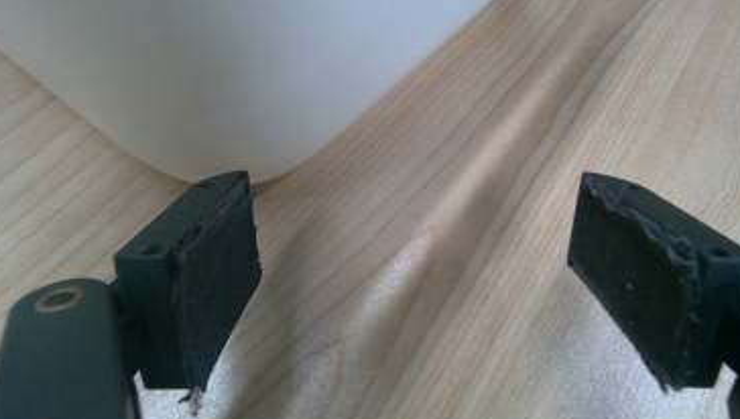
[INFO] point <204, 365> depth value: 0.077 metres.
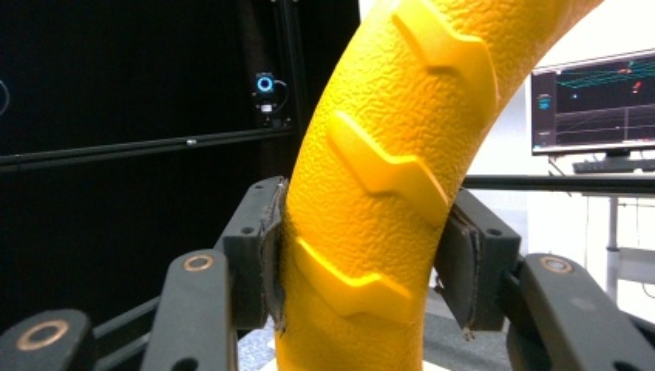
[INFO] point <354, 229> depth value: 0.071 metres.
